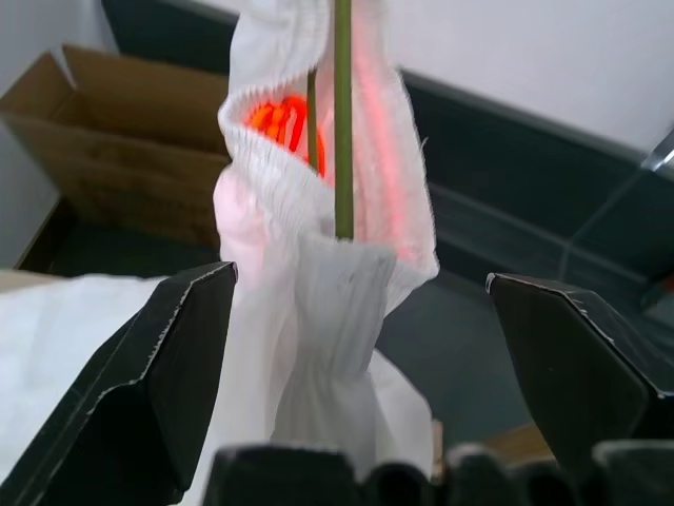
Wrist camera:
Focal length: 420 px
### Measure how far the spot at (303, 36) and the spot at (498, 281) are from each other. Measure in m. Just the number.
0.100

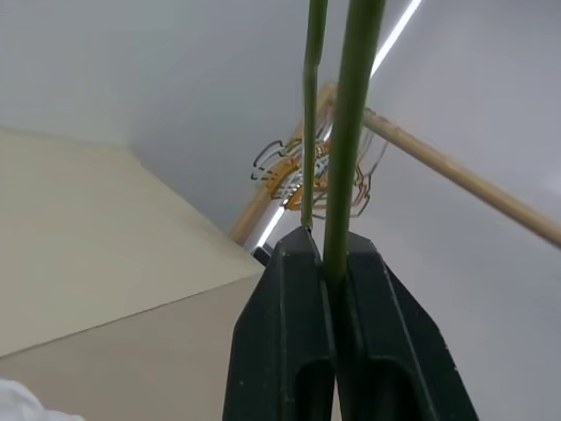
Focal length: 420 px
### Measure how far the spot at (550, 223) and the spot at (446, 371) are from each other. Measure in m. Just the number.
0.731

